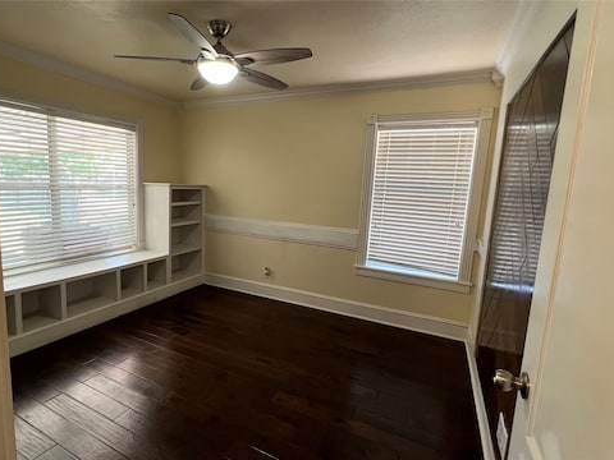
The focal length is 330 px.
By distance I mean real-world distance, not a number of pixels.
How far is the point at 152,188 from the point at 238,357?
90.0 inches

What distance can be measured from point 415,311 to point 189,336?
2186 mm

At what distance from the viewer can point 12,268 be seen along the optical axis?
2561 millimetres

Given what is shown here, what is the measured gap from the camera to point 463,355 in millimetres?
3045

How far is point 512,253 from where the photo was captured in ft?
6.13

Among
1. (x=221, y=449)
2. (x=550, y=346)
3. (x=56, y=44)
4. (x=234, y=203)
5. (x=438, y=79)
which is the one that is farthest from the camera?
(x=234, y=203)

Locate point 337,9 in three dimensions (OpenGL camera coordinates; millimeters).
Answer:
(161, 1273, -1963)

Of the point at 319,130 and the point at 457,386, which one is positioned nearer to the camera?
the point at 457,386

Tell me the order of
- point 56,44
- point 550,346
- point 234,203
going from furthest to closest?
point 234,203 > point 56,44 > point 550,346

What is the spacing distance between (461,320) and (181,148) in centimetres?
381

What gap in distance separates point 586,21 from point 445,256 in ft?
8.98

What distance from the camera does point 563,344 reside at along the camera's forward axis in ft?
2.40

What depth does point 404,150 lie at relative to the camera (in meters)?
3.38

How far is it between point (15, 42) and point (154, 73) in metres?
1.05

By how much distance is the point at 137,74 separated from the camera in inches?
121

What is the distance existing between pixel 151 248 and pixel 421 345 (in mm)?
3122

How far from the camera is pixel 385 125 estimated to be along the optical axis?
3386 millimetres

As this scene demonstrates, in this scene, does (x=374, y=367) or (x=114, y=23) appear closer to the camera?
(x=114, y=23)

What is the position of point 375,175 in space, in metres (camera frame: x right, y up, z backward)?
(0.67, 0.55, -3.50)

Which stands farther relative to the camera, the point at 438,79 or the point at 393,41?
the point at 438,79

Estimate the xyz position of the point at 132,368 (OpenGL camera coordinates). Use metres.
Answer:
(-1.32, -1.04, -2.37)

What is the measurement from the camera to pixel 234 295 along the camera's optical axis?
4.06 m

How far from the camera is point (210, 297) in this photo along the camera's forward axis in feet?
13.0
